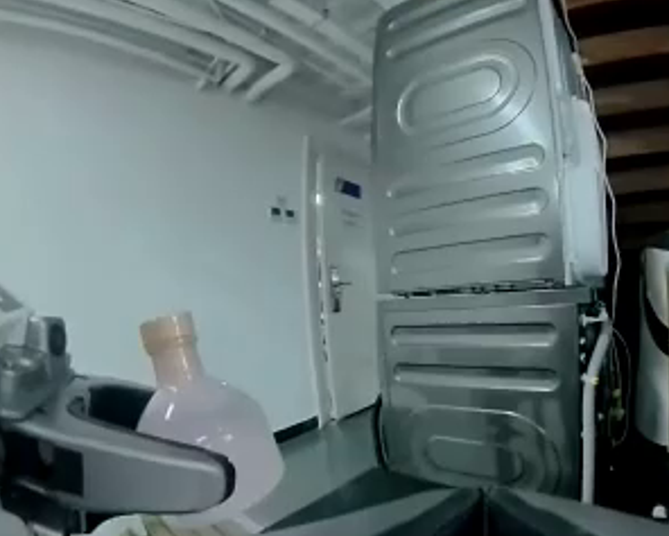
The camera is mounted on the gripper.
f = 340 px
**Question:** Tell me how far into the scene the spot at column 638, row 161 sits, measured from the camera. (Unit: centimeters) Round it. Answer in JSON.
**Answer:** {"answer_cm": 138}

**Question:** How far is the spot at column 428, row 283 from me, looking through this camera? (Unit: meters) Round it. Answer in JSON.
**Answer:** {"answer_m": 0.76}

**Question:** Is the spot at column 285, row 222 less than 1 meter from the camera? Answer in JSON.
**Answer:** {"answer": false}

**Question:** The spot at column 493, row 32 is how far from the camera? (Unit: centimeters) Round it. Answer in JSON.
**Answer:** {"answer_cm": 67}

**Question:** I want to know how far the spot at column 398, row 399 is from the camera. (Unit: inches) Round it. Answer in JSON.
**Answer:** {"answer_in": 32}

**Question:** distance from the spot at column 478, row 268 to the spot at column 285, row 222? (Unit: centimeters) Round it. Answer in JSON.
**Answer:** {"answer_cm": 194}

